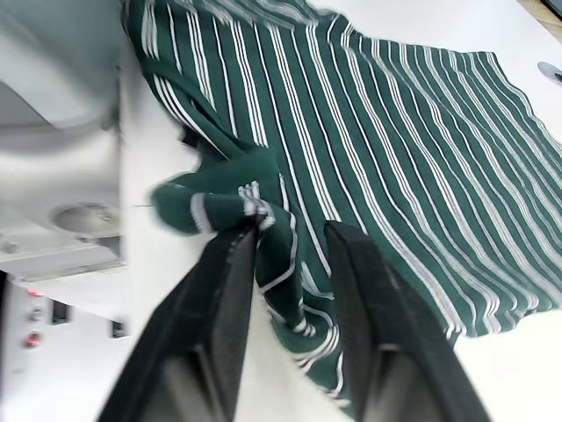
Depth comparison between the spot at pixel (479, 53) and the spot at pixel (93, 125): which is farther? the spot at pixel (479, 53)
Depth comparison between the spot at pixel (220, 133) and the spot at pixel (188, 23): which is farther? the spot at pixel (188, 23)
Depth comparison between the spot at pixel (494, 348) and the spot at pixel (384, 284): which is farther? the spot at pixel (494, 348)
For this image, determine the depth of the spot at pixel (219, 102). about 20.7 centimeters
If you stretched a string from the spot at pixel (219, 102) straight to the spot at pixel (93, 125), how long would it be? about 8.9 centimeters
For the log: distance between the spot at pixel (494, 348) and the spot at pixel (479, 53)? about 38.9 centimeters
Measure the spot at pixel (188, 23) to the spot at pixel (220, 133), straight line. about 12.3 centimeters
